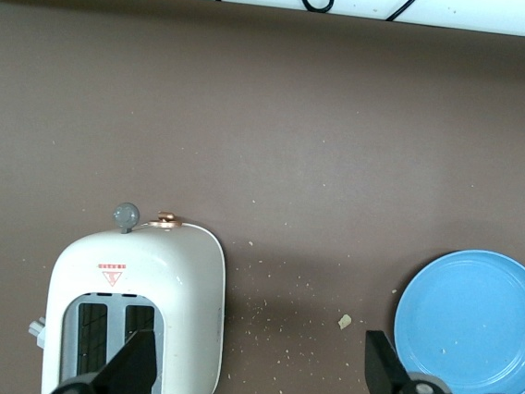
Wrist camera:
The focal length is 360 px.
- the blue plate at (475, 323) side relative to gripper (left/right): right
- fingertips to the blue plate at (475, 323) along approach axis: 0.29 m
- the toaster at (131, 277) lateral position vs fingertips: left: 0.12 m
- the toaster at (131, 277) camera depth: 0.31 m
